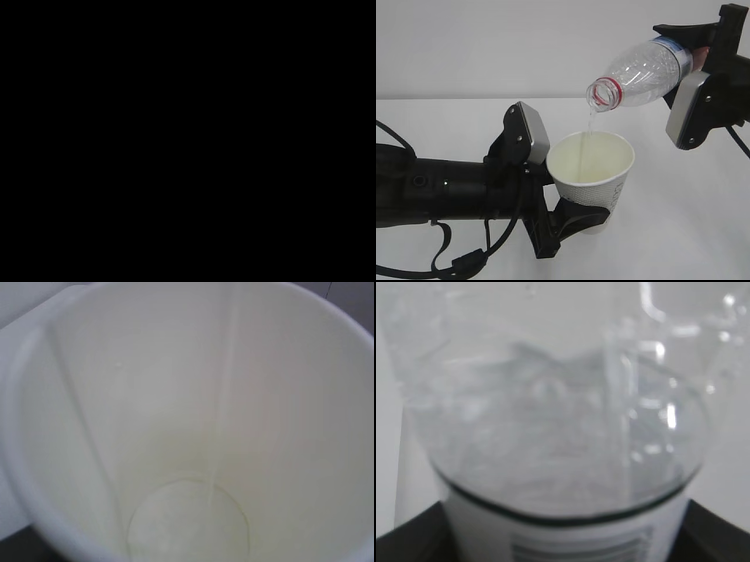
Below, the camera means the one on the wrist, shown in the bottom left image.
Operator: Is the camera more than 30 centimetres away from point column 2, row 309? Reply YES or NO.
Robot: YES
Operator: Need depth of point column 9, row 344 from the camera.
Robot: ~45.6 centimetres
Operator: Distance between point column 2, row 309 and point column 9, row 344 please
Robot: ~10.1 centimetres
